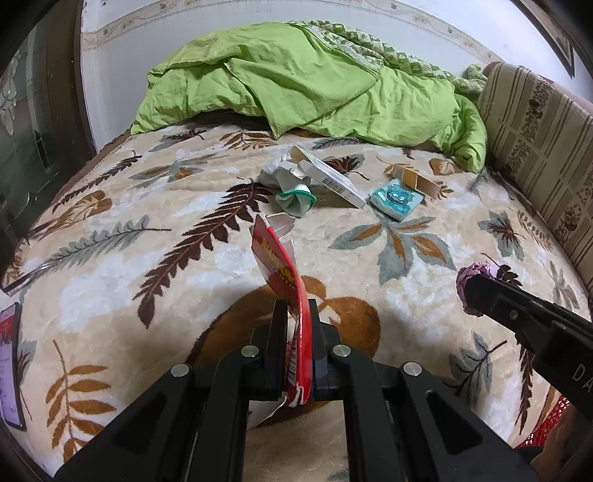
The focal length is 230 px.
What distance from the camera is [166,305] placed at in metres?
0.162

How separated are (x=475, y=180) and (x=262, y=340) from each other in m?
0.621

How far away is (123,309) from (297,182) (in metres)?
0.211

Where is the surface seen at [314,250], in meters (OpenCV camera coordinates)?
(0.018, 0.003, 0.228)

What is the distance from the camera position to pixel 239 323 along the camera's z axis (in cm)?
16.1

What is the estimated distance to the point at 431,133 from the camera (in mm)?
501

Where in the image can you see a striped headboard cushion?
(537, 140)

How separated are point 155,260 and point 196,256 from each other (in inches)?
1.77

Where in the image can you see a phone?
(9,363)

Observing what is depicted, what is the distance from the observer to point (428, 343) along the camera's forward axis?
0.506ft

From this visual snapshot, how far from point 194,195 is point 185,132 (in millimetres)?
318

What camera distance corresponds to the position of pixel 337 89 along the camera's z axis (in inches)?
17.43

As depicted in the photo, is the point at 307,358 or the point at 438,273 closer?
the point at 307,358

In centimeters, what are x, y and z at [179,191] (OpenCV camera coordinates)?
(-16.3, -7.9, 28.3)

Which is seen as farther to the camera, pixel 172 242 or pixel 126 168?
pixel 126 168

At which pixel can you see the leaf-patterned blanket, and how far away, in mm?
(111, 259), 188 mm

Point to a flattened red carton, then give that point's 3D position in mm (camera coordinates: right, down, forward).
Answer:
(275, 255), at (-9, 4, 102)

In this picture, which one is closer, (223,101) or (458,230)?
(458,230)

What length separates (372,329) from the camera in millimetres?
167

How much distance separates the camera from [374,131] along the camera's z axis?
19.71 inches

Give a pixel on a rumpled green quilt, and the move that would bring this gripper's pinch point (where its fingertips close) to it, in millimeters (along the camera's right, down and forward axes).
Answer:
[314,81], offset (44, -417, 292)

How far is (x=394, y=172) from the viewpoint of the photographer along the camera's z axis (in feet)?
1.167
